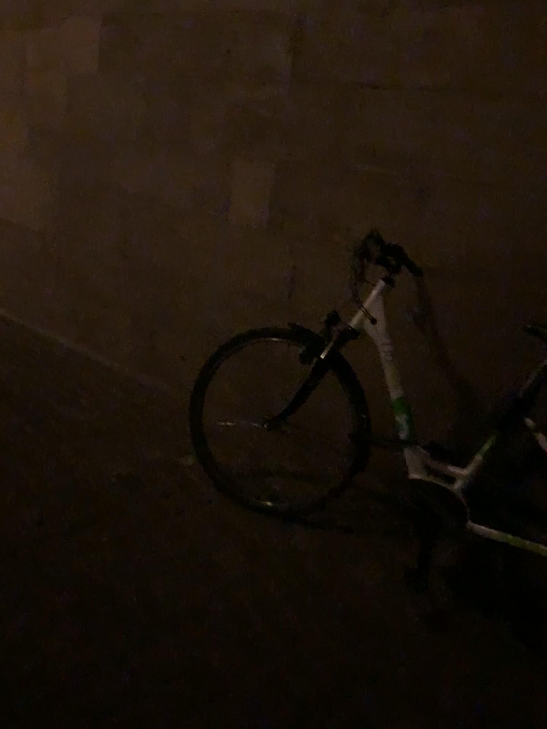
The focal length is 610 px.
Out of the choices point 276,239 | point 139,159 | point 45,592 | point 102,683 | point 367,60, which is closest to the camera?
point 102,683

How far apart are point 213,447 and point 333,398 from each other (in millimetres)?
587

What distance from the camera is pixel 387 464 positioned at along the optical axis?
2488mm

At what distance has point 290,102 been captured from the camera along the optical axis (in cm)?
249

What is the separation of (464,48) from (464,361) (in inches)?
42.5

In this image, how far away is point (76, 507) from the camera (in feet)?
7.16

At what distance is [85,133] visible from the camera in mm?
3254

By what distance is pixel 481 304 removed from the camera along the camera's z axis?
7.06ft

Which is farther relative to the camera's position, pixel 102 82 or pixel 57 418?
pixel 102 82

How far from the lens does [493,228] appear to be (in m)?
2.09

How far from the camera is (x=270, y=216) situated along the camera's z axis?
8.64 feet

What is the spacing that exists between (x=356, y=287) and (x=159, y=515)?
1138mm

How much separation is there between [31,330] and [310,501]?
7.64 ft

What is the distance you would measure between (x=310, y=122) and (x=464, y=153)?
2.17 ft

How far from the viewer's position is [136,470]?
2459mm

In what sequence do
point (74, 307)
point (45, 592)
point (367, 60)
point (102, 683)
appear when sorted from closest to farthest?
point (102, 683) → point (45, 592) → point (367, 60) → point (74, 307)

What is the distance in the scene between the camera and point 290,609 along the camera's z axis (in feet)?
5.98

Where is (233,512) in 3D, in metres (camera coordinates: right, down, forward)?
(-0.15, 0.58, 2.26)

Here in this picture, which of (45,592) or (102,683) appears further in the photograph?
(45,592)

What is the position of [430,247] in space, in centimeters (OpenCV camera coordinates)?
(58, -40, 224)

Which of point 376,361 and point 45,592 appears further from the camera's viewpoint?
point 376,361

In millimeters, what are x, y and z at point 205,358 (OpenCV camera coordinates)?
(-334, 11, 3004)

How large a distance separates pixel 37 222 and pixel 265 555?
2.59 metres
